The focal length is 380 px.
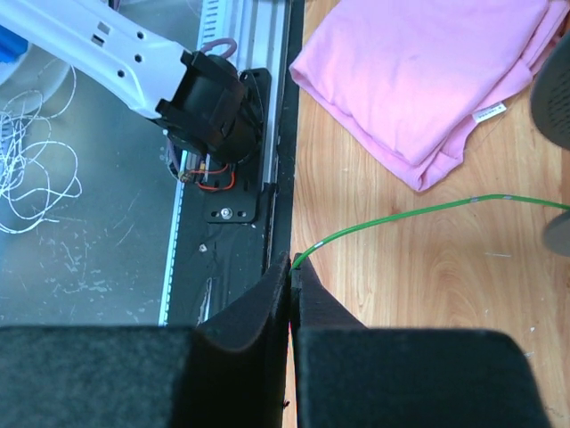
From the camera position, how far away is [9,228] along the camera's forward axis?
597 mm

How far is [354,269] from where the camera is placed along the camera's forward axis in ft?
1.310

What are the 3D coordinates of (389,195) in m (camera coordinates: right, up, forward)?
(0.112, 0.020, 0.403)

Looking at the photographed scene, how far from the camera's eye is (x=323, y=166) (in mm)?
439

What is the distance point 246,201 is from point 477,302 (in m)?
0.268

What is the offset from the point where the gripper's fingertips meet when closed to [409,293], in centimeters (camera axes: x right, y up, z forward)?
(12.0, -6.1, 22.5)

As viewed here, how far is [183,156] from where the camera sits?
0.509m

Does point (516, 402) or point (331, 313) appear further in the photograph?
point (331, 313)

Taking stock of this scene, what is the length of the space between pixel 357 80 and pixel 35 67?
55.0 cm

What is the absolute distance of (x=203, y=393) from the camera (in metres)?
0.038

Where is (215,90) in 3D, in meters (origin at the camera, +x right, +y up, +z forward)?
(-0.062, 0.111, 0.348)

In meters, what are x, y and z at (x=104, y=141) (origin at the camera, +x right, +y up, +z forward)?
(-0.259, 0.105, 0.567)

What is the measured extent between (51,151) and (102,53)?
1.221 feet

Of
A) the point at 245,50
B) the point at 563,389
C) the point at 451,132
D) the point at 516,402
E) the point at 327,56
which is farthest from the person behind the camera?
the point at 245,50

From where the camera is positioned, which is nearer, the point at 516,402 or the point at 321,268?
the point at 516,402

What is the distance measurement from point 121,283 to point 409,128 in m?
0.395

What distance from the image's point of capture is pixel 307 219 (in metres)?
0.431

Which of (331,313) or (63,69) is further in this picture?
(63,69)

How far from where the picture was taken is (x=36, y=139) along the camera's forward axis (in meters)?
0.617

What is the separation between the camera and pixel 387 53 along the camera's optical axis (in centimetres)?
41.3

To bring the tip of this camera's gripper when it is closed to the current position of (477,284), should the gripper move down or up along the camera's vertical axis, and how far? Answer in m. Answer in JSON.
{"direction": "down", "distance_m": 0.049}

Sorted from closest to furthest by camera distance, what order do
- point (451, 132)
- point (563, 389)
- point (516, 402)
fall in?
point (516, 402) < point (563, 389) < point (451, 132)

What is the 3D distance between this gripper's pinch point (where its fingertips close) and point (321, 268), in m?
0.269

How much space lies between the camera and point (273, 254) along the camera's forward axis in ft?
1.447

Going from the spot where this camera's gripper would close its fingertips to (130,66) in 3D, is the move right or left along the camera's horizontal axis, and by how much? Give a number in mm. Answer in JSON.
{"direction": "left", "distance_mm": 126}

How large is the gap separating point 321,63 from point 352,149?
108mm

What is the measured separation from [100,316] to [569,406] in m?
0.514
